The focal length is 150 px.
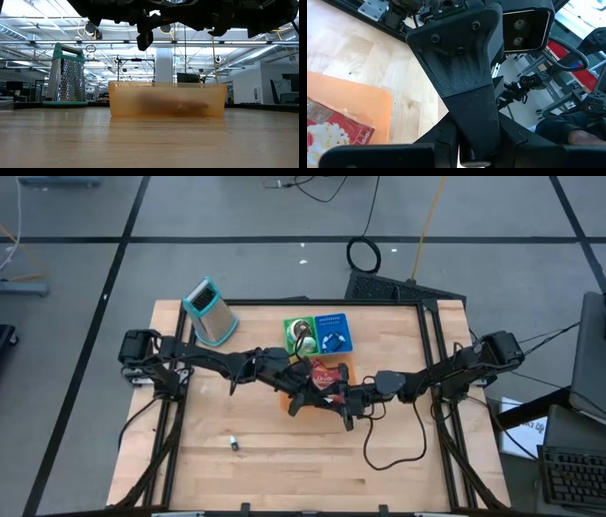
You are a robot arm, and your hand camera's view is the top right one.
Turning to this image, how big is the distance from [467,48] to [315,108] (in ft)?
0.744

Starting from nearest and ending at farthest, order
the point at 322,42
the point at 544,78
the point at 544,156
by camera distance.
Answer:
1. the point at 544,156
2. the point at 322,42
3. the point at 544,78

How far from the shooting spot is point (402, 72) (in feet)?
1.283

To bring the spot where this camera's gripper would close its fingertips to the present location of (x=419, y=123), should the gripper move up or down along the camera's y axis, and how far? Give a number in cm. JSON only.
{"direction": "down", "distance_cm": 6.3}

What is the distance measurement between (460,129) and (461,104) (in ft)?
0.046

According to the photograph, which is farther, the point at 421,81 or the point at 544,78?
the point at 544,78

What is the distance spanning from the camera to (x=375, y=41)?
402mm

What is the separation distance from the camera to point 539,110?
11.393 feet

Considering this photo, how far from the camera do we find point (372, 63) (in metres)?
0.348

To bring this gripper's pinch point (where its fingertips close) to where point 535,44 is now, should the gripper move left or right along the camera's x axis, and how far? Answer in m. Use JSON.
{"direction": "right", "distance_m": 0.063}

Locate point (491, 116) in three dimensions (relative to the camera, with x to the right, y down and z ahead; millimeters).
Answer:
(17, 16, 77)

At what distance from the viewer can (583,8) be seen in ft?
12.421

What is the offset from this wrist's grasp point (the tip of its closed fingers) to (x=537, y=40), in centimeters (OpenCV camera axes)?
(6.2, -6.0, 2.8)

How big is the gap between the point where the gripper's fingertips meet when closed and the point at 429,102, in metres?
0.284

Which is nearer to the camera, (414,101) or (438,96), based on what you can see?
(414,101)

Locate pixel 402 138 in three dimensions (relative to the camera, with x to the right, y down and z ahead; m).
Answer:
(-0.103, 0.098, 0.280)

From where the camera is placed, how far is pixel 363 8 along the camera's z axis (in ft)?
1.384

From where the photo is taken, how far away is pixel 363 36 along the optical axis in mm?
387

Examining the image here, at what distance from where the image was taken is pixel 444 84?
78 mm

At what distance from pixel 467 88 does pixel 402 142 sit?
0.247 m

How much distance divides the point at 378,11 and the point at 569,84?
4.269 metres

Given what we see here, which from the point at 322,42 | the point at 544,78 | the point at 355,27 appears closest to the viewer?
the point at 322,42

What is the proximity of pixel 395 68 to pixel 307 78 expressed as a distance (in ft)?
0.646

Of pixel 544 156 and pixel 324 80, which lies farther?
pixel 324 80

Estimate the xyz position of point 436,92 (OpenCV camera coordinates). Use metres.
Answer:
(-0.060, 0.021, 0.419)

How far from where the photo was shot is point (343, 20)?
37.9 cm
